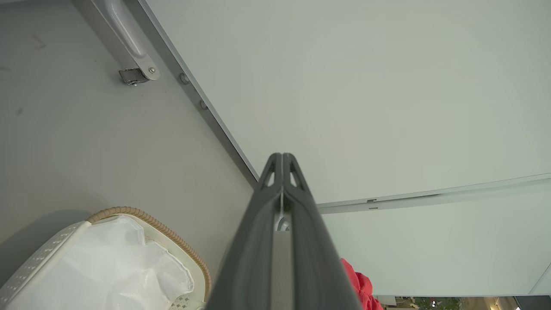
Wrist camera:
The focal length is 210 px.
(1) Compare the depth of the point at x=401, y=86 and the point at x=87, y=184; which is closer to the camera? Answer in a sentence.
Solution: I'd say the point at x=87, y=184.
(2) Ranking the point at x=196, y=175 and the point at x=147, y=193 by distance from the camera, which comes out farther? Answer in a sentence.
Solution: The point at x=196, y=175 sits farther back.
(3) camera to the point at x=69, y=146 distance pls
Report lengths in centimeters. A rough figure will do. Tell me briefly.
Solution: Depth: 39 centimetres.
